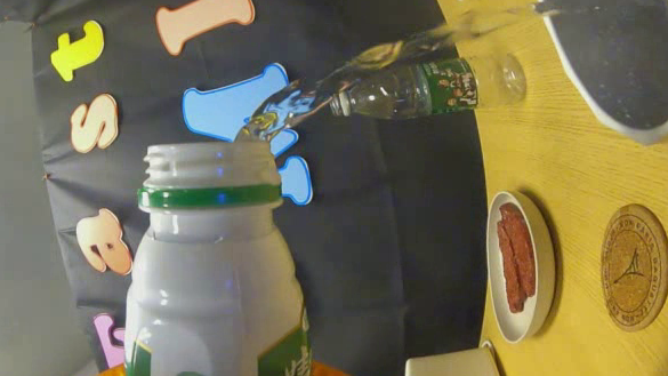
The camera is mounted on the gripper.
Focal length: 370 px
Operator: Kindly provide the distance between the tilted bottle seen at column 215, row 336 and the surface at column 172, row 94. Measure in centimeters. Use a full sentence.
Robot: Going straight from the tilted bottle seen at column 215, row 336 to the surface at column 172, row 94 covers 93.9 cm.
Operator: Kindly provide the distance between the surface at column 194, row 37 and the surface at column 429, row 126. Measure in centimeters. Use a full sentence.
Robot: Going straight from the surface at column 194, row 37 to the surface at column 429, row 126 covers 62.0 cm.
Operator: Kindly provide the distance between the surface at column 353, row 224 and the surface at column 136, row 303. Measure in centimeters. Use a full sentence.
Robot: Going straight from the surface at column 353, row 224 to the surface at column 136, row 303 covers 72.2 cm.
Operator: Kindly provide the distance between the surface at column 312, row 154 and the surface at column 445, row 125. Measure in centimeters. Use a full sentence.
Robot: Going straight from the surface at column 312, row 154 to the surface at column 445, row 125 covers 29.1 cm.
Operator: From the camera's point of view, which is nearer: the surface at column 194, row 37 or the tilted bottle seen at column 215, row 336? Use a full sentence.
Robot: Of the tilted bottle seen at column 215, row 336 and the surface at column 194, row 37, the one nearer the lens is the tilted bottle seen at column 215, row 336.
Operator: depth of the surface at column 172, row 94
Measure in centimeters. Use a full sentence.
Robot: The surface at column 172, row 94 lies at roughly 87.6 cm from the camera.
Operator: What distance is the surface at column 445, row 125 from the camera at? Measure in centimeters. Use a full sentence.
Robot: The estimated depth of the surface at column 445, row 125 from the camera is 73.3 cm.
